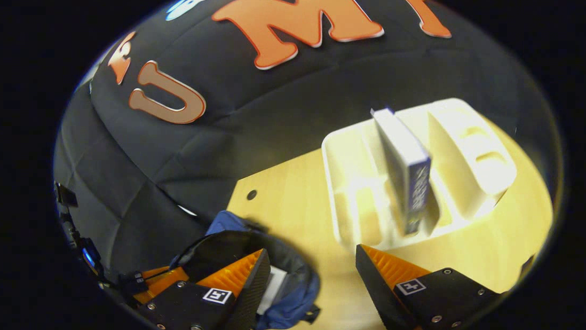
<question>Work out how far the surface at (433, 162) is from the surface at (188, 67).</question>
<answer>Somewhere around 72.1 cm.</answer>
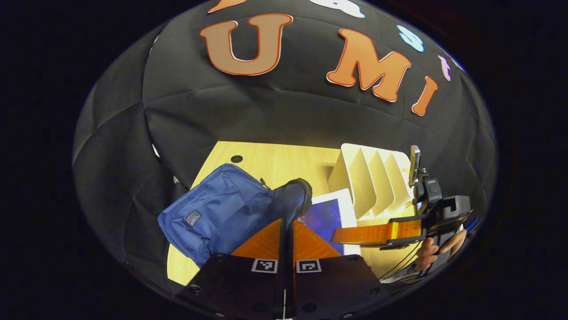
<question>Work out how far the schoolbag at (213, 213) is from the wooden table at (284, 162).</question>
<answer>Somewhere around 39.6 cm.</answer>
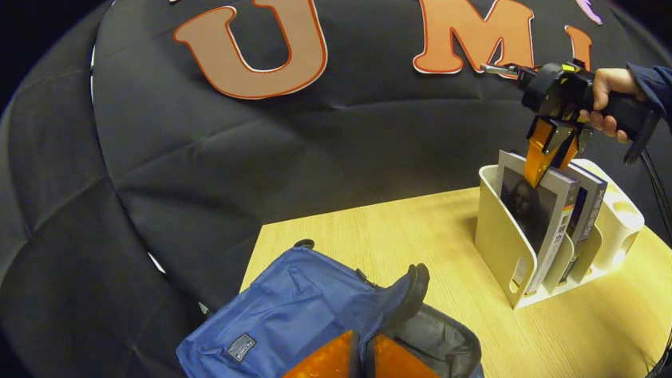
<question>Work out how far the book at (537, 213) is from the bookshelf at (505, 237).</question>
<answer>Somewhere around 8.4 cm.</answer>
